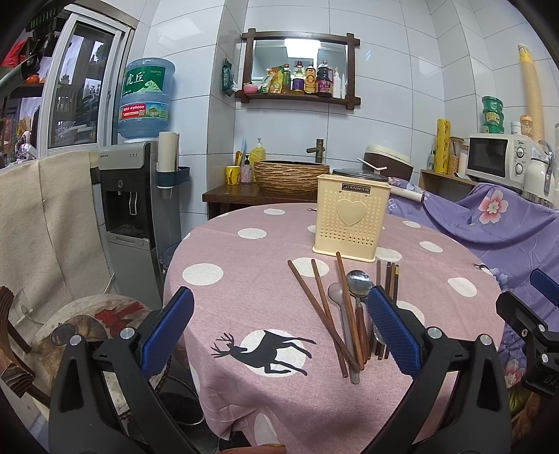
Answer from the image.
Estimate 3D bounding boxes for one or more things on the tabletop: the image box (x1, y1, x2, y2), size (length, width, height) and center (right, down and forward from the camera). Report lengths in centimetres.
wooden chopstick: [336, 252, 364, 371]; [16.3, 1.9, 1.8]; [9.1, 11.4, 25.3] cm

